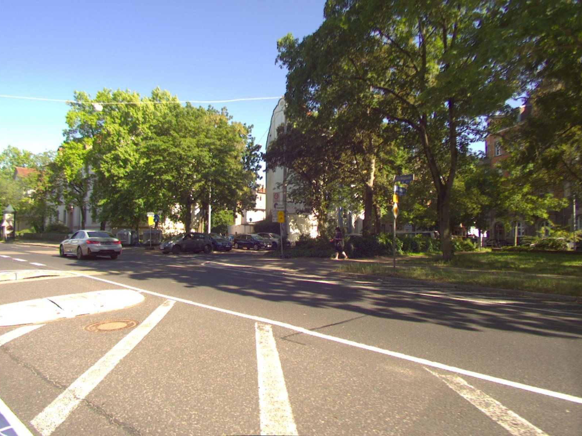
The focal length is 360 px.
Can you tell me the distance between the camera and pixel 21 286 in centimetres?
896

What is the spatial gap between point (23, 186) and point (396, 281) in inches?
3124

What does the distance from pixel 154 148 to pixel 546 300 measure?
22.2 m

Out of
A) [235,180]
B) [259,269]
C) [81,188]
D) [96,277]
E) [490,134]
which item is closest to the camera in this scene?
[96,277]

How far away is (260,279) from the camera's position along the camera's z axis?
39.0 ft

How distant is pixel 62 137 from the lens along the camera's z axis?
43.6 m

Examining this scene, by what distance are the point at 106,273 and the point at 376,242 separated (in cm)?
1542

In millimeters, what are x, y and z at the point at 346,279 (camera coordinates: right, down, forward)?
(1922, 2094, 12816)

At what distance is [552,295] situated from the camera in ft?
31.2

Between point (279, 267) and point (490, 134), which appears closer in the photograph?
point (279, 267)

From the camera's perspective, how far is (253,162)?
6131 centimetres

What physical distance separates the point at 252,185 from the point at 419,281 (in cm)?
3143

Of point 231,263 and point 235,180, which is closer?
point 231,263

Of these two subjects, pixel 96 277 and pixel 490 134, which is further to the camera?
pixel 490 134

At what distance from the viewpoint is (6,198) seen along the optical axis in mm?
53911

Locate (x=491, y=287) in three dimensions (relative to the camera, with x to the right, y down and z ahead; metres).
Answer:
(5.56, 1.87, 10.56)

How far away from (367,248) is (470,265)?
6.77 metres

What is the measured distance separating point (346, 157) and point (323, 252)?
5572 mm

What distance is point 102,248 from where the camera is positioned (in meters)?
15.9

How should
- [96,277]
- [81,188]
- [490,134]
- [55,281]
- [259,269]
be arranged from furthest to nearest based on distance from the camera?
[81,188] → [490,134] → [259,269] → [96,277] → [55,281]

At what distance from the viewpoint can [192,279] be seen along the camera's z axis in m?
11.4

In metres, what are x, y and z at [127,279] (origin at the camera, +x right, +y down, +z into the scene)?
(-4.95, 1.82, 10.63)

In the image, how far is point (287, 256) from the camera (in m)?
21.0
